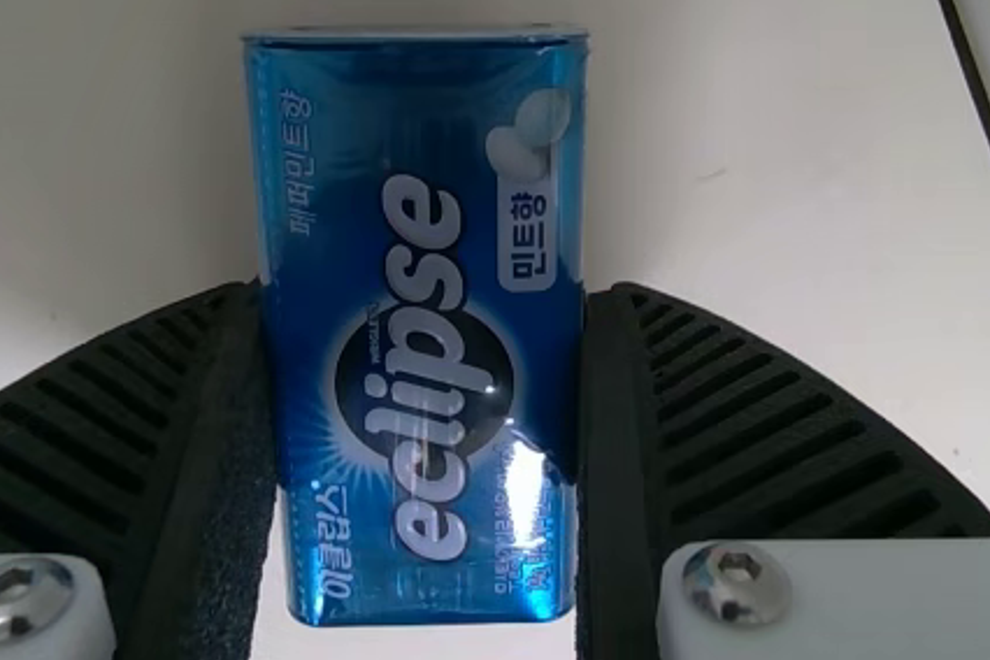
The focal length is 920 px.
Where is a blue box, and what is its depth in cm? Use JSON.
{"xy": [419, 152], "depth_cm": 9.9}
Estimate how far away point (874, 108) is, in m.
0.147
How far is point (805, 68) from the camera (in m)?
0.142
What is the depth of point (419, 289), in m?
0.104
